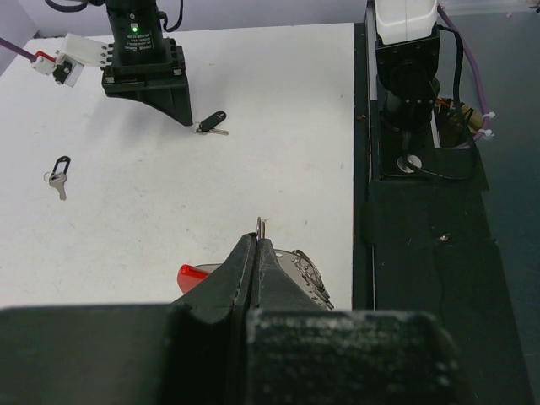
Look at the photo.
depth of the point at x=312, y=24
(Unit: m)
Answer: It's 0.616 metres away.
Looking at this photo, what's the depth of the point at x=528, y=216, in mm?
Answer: The point at x=528, y=216 sits about 378 millimetres away.
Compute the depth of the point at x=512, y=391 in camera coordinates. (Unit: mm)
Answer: Approximately 297 millimetres.
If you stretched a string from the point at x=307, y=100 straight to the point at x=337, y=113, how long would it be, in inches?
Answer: Around 2.1 inches.
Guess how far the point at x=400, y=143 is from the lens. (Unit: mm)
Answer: 441 millimetres.
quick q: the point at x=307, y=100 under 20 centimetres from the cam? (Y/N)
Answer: N.
